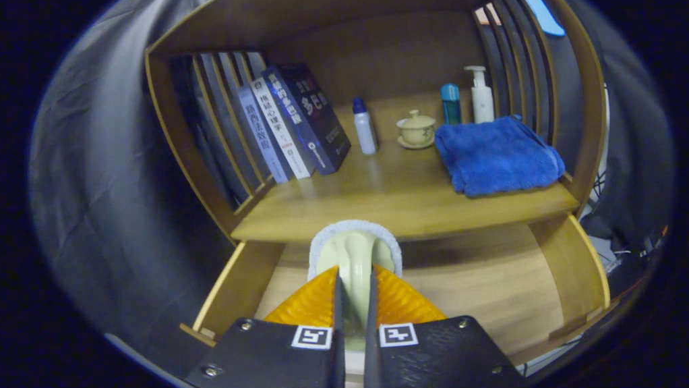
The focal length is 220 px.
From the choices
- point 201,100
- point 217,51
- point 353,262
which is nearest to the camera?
point 353,262

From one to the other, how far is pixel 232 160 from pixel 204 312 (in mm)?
298

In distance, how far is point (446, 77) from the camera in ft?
1.331

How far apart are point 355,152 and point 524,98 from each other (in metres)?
0.398

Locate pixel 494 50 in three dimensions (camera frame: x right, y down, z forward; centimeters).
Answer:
(33.4, -37.0, 30.2)

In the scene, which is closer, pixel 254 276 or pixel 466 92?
pixel 254 276

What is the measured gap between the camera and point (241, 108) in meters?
0.377

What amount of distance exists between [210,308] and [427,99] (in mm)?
627

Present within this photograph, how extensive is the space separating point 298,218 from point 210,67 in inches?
14.31

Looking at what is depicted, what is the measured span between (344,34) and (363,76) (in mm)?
137

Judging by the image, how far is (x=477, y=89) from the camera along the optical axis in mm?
344

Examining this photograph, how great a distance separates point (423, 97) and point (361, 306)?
0.507 metres

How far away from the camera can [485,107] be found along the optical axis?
0.357 meters

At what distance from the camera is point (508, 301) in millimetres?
218

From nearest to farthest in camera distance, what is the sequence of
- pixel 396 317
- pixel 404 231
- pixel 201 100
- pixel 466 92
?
pixel 396 317 < pixel 404 231 < pixel 466 92 < pixel 201 100

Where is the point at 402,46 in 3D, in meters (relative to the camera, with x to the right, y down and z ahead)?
(0.126, -0.385, 0.382)

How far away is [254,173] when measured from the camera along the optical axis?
0.434 meters

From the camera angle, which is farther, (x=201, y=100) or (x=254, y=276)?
(x=201, y=100)

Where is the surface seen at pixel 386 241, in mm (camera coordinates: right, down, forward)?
(32, 42, 165)

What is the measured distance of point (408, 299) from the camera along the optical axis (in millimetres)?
96

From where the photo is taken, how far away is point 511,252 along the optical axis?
0.287 metres

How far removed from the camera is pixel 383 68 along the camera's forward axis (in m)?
0.427

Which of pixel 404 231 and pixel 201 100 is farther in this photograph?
pixel 201 100
